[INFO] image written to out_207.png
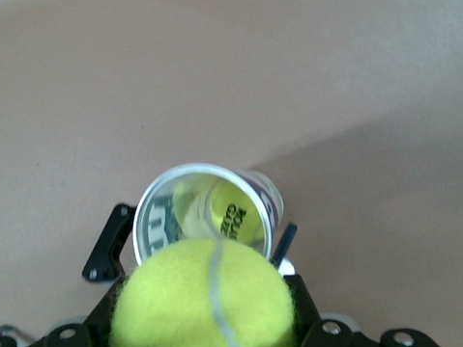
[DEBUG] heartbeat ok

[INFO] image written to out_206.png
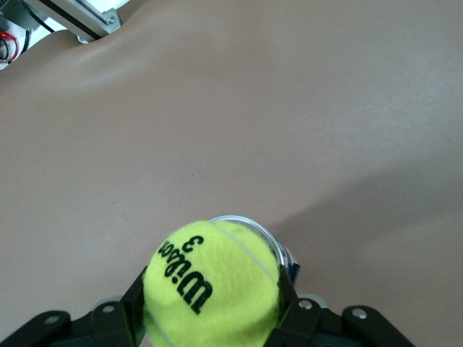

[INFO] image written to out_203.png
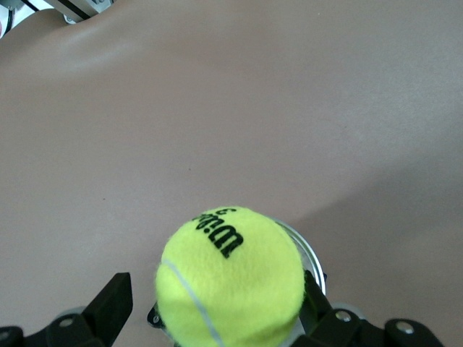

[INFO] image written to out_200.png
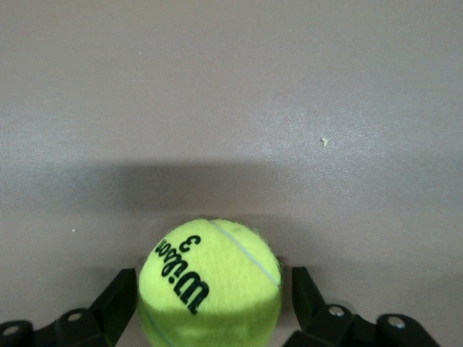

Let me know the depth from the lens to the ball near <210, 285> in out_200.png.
Its depth is about 11.4 centimetres.

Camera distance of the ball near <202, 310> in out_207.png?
Around 12.1 centimetres.

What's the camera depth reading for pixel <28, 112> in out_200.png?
Estimated at 16.5 centimetres.

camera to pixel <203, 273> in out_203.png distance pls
It's roughly 11.8 centimetres from the lens.

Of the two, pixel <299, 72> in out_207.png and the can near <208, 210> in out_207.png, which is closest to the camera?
The can near <208, 210> in out_207.png is closer.

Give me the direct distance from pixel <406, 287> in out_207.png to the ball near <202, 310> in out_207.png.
Roughly 32.5 centimetres.

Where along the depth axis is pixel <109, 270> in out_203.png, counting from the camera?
Maybe 40.3 centimetres.

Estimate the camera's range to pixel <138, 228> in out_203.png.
39.3 centimetres or so.

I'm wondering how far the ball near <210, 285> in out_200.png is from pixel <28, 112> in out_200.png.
About 14.9 centimetres apart.

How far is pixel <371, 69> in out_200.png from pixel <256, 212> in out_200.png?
I get 10.3 centimetres.

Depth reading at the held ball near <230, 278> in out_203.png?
The held ball near <230, 278> in out_203.png sits about 11.7 centimetres away.

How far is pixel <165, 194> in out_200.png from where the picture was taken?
Estimated at 16.2 centimetres.

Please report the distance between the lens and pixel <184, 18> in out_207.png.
About 38.9 centimetres from the camera.

